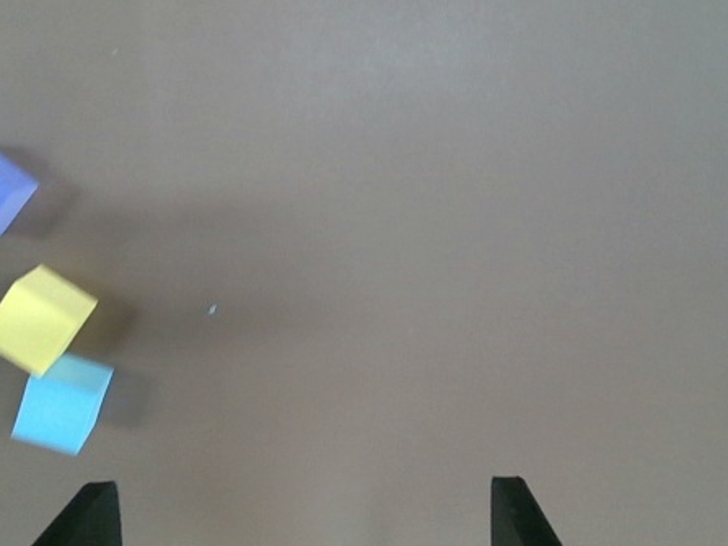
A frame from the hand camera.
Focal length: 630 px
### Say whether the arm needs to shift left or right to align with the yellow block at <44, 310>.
left

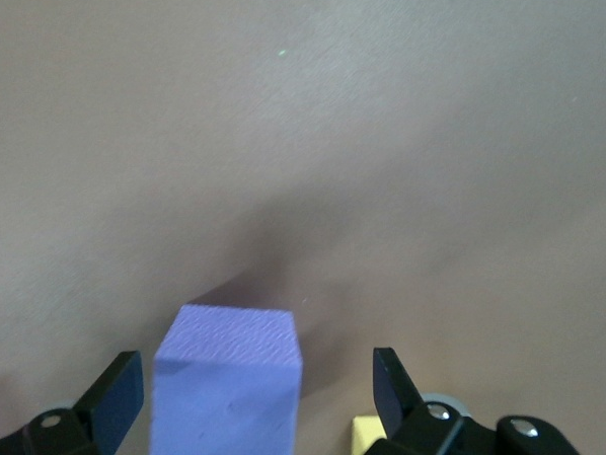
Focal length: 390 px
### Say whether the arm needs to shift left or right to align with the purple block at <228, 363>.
left

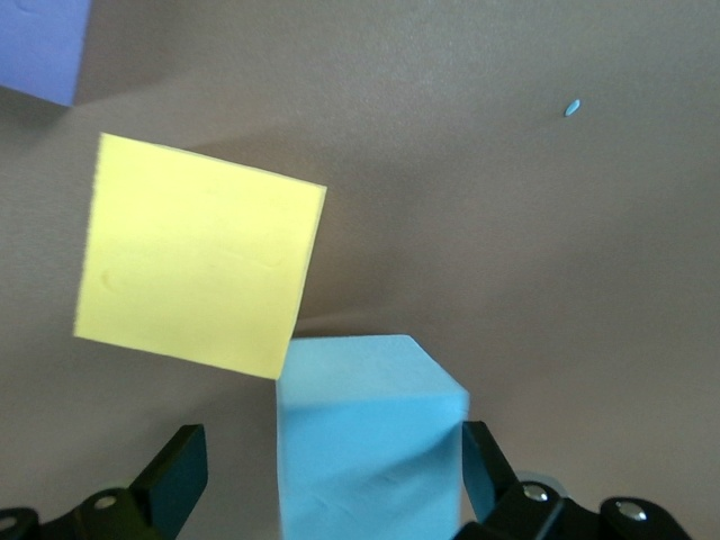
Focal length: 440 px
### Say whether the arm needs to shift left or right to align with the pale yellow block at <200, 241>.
left

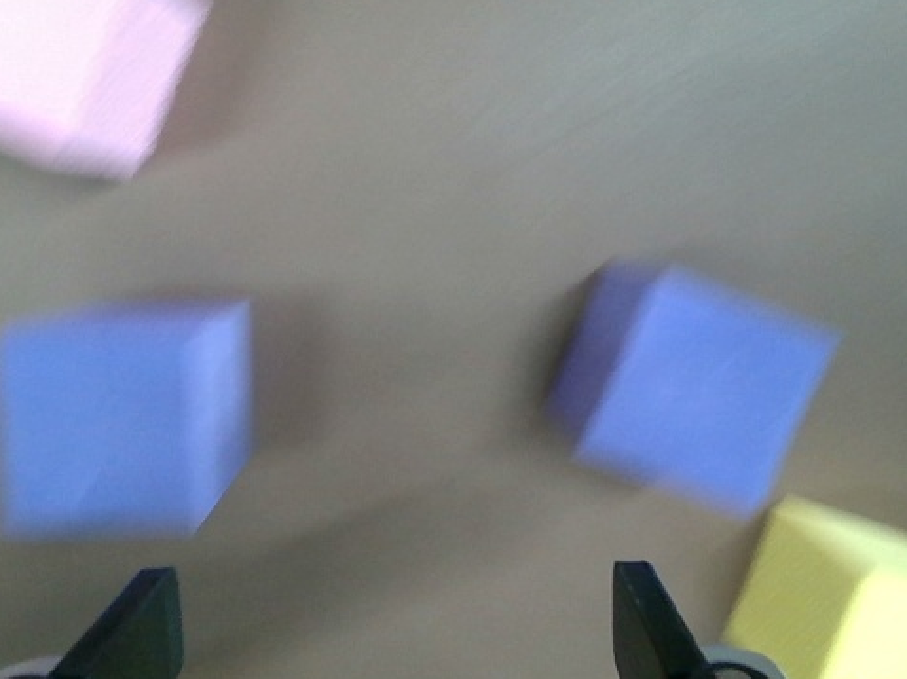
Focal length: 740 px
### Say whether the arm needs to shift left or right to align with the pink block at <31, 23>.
left

